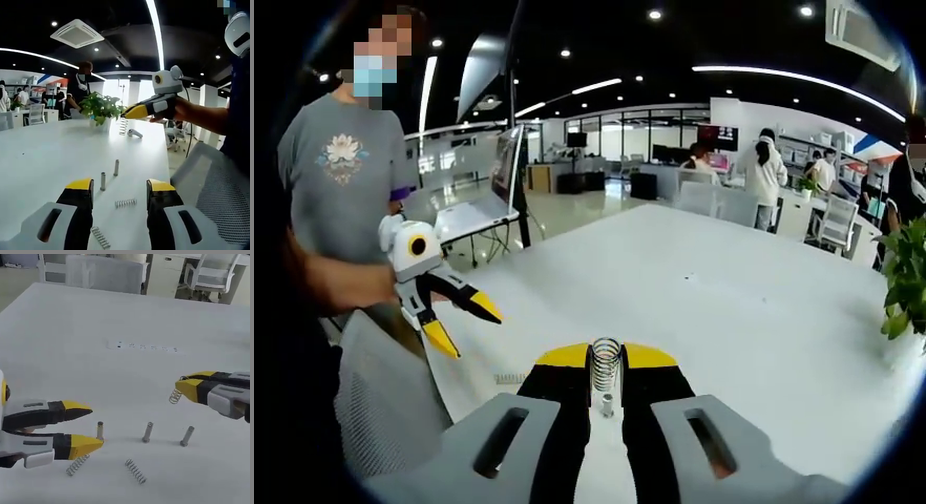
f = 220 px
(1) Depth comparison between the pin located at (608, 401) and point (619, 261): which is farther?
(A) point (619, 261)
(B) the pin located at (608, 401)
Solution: (A) point (619, 261)
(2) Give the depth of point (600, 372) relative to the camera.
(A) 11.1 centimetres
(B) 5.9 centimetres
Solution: (A) 11.1 centimetres
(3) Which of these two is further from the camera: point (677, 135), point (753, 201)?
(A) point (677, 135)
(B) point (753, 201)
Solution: (A) point (677, 135)
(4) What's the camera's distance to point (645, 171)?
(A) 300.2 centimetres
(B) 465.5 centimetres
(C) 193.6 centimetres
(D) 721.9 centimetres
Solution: (B) 465.5 centimetres
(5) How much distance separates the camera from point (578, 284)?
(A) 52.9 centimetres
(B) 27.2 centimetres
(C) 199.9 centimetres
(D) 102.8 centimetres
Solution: (A) 52.9 centimetres
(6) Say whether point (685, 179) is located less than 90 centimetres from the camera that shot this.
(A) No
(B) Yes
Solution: (A) No
